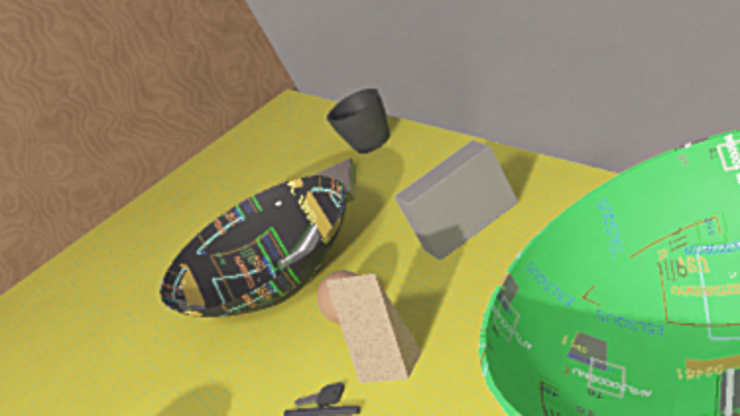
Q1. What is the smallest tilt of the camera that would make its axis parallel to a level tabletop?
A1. 25°.

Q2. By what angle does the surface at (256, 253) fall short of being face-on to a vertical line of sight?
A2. 34°.

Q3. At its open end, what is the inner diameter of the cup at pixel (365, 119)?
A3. 5.3 cm.

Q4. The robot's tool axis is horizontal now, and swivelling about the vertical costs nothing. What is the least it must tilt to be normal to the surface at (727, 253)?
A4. 47°.

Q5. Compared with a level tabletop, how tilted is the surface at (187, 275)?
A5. 46°.

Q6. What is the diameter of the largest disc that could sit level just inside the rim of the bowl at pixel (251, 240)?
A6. 18.5 cm.

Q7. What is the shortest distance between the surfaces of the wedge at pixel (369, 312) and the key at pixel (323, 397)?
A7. 1.2 cm.

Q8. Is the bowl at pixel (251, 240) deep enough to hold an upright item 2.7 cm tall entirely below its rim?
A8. Yes.

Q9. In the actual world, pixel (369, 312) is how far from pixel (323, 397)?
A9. 7.7 cm.

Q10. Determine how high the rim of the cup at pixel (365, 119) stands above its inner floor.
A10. 4.5 cm.

